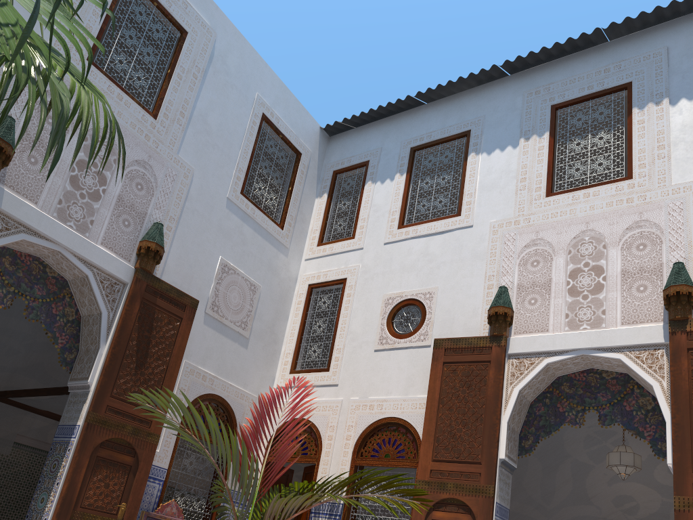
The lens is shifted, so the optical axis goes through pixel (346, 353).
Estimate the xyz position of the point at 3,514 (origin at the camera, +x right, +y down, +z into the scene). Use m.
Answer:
(-3.59, 1.68, 6.21)

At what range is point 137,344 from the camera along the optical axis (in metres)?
4.36

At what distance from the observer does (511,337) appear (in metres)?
4.47

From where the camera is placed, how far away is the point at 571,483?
607 centimetres

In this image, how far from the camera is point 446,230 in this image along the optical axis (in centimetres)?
526

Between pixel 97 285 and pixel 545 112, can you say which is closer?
pixel 97 285

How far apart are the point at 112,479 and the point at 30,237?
1706 millimetres

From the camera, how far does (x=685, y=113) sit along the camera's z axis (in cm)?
443

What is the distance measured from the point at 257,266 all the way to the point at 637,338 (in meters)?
3.33

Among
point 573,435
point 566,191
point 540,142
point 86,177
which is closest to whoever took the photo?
point 86,177

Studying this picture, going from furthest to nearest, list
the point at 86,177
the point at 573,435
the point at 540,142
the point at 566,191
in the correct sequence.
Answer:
the point at 573,435, the point at 540,142, the point at 566,191, the point at 86,177

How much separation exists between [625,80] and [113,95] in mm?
4049

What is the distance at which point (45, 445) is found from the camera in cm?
662

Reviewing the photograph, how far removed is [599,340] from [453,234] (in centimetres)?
168

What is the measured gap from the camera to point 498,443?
13.7 feet

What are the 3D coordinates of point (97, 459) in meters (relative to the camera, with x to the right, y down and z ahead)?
(-1.70, 0.72, 4.05)

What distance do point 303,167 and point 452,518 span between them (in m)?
4.01

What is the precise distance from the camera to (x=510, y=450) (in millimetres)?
4258

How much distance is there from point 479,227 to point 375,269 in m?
1.03

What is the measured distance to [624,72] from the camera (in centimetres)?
487

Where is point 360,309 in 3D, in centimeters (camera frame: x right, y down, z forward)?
(13, -41, 547)

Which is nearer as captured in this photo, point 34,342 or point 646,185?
point 646,185

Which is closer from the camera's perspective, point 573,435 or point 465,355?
point 465,355
